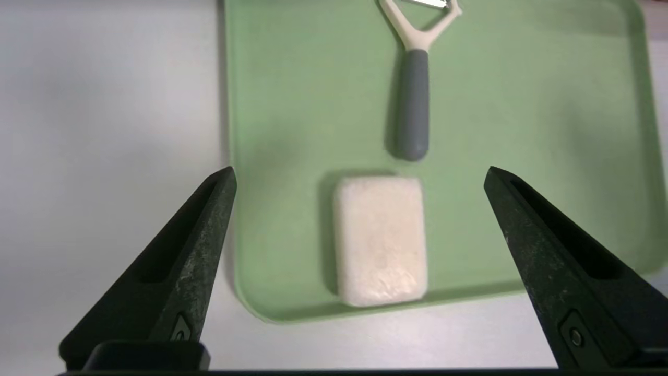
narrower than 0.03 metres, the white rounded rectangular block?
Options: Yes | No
No

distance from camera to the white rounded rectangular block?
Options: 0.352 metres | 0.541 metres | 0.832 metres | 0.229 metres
0.229 metres

